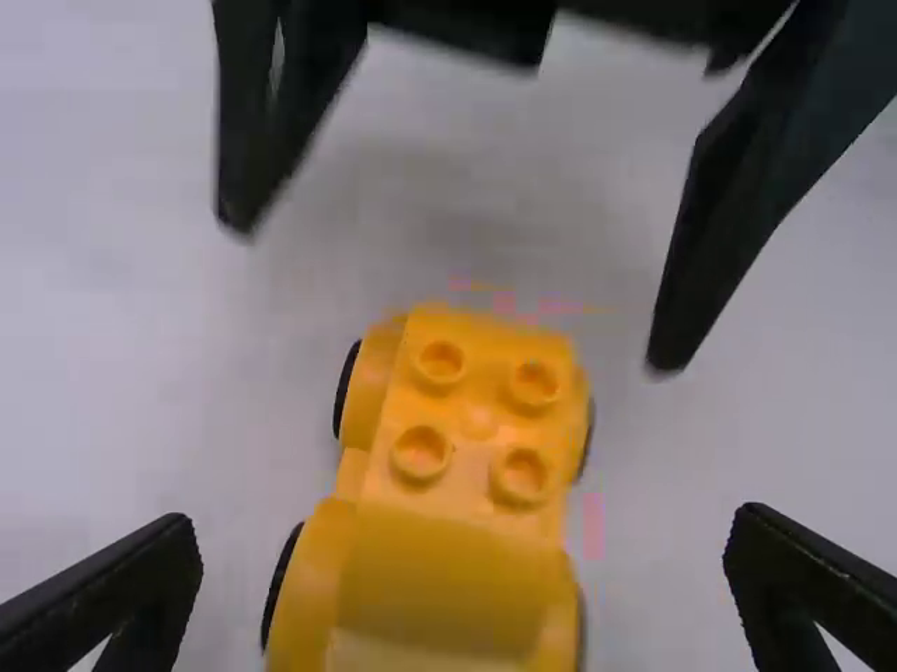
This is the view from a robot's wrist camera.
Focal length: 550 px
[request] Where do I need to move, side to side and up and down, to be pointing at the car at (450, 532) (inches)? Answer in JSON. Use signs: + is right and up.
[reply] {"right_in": -0.1, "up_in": 0.3}
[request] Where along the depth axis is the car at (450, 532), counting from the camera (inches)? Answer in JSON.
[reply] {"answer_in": 3.4}
